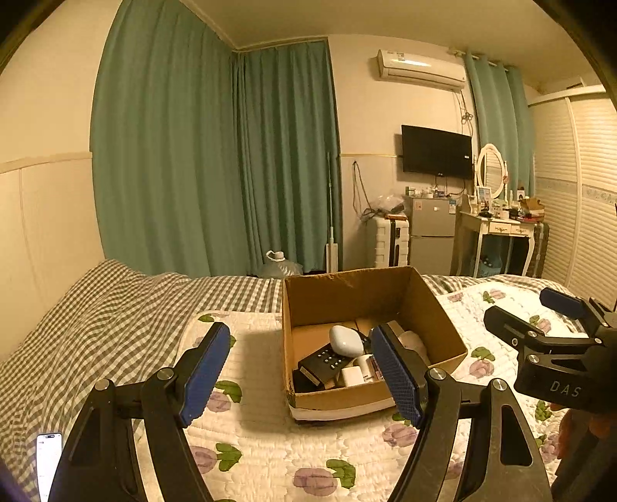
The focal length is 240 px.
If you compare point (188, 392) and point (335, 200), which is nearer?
point (188, 392)

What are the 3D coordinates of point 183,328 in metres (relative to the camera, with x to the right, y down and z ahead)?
(-0.219, 0.122, 0.401)

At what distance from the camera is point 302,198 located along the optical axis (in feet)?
7.089

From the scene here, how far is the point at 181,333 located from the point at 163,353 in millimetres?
59

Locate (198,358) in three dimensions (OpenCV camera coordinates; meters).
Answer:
(-0.041, 0.038, 0.085)

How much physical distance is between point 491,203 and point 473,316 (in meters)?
1.970

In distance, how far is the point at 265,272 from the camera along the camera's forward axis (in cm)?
168.8

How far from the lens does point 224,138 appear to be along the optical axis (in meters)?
1.769

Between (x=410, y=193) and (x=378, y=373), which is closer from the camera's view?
(x=378, y=373)

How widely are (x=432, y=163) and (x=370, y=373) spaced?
2117mm

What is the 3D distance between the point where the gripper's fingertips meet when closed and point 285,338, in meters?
0.144

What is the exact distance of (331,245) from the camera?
2.256 metres

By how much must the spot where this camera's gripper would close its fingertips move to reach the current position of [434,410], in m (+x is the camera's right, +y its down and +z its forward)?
(0.045, 0.013, -0.072)

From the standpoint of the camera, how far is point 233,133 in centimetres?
193.9

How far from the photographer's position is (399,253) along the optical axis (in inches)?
67.78

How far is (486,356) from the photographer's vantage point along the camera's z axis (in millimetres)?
291

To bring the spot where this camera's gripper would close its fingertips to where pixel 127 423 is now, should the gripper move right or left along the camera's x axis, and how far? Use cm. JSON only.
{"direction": "left", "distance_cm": 6.9}

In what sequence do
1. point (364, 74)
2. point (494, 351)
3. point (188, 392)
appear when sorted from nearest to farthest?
point (188, 392)
point (494, 351)
point (364, 74)

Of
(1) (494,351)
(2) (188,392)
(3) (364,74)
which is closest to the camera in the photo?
(2) (188,392)

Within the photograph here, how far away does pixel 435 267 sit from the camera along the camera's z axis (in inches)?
68.37

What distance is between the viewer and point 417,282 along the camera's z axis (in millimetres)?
357

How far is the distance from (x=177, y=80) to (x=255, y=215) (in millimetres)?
1477

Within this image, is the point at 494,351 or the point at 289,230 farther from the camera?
the point at 289,230

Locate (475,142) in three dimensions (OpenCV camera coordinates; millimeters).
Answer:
(1743, -1202, 1631)

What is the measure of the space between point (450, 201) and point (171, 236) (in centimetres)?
200.4

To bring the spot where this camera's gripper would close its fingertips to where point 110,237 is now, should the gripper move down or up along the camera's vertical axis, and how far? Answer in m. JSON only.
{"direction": "up", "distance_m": 0.151}

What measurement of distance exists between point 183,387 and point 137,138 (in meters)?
1.294
